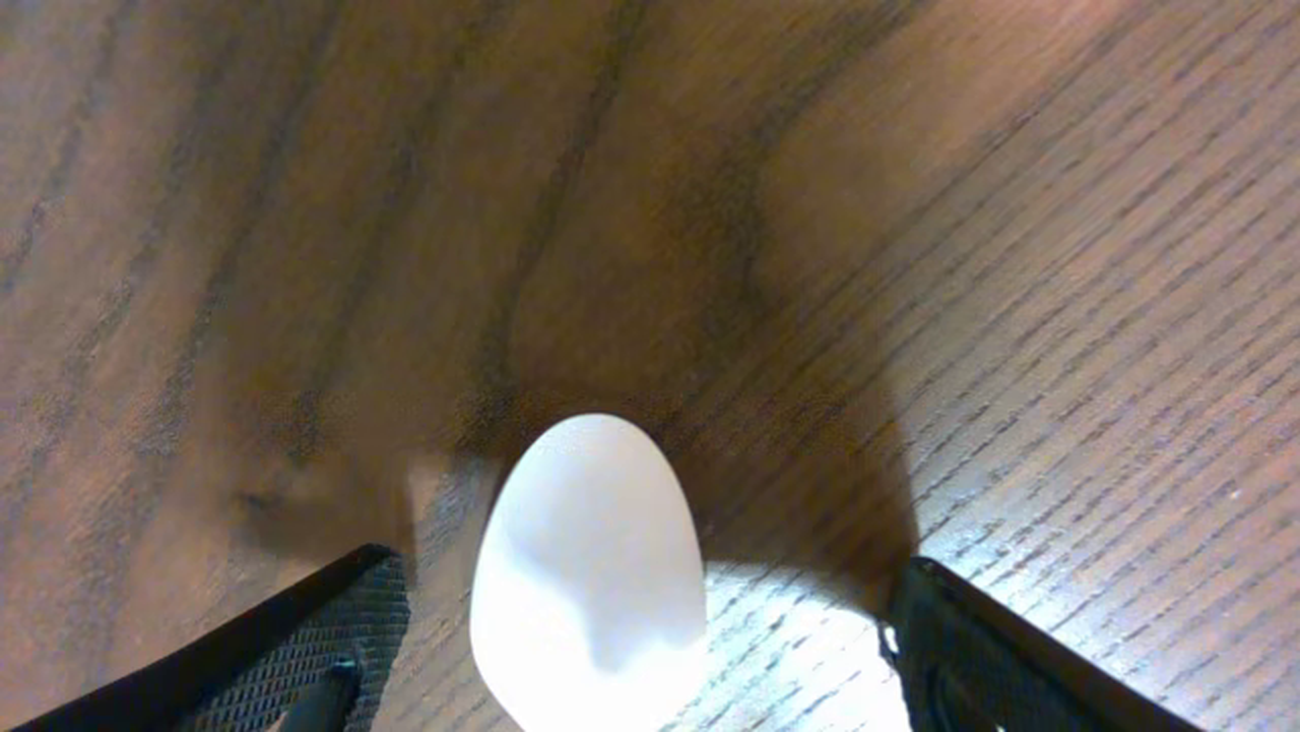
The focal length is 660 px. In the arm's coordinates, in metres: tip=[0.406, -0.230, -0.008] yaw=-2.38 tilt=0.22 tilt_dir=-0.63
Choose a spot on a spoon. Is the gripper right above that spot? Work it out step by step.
Spoon: at (590, 576)
Going straight down, the gripper lands at: (643, 595)
Gap right in the image ≈ -0.009 m
Gap up in the image ≈ 0.003 m
Image right, in the arm's axes = (cos(yaw), sin(yaw)) = (cos(-2.38), sin(-2.38)) = (-0.724, -0.690)
Image up, in the arm's axes = (-sin(yaw), cos(yaw)) = (0.690, -0.724)
Move = gap right * image right + gap up * image up = -0.009 * (-0.724, -0.690) + 0.003 * (0.690, -0.724) = (0.009, 0.004) m
New position = tip + move = (0.406, -0.230) + (0.009, 0.004) = (0.415, -0.226) m
Distance to move = sqrt(0.009^2 + 0.004^2) = 0.010 m
Lined up (within 0.02 m)? 0.010 < 0.02, so yes
